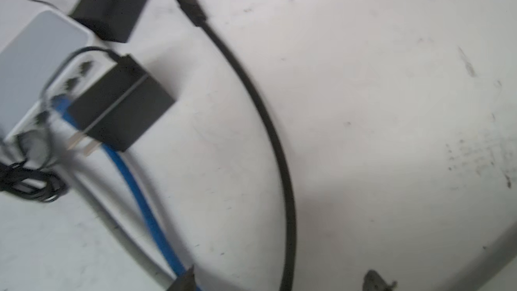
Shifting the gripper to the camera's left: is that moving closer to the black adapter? yes
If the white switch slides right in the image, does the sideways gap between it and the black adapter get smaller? yes
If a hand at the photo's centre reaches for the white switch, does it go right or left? left
